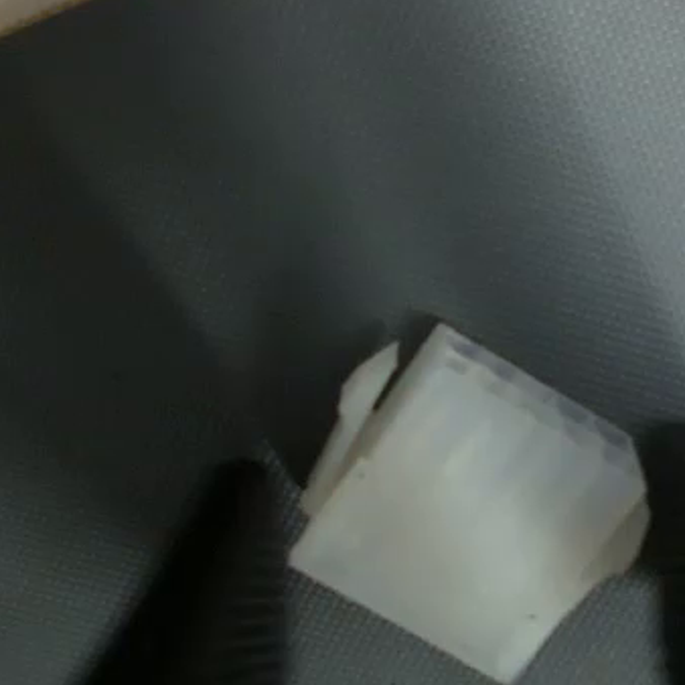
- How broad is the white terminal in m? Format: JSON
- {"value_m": 0.028}
